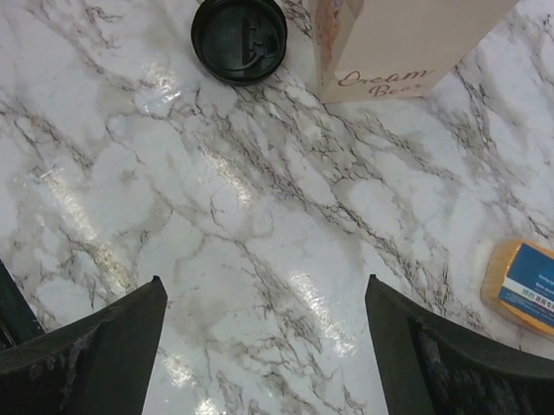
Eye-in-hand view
the black lid camera range: 38.3 centimeters.
the black lid sideways correction: Left by 3.2 centimeters.
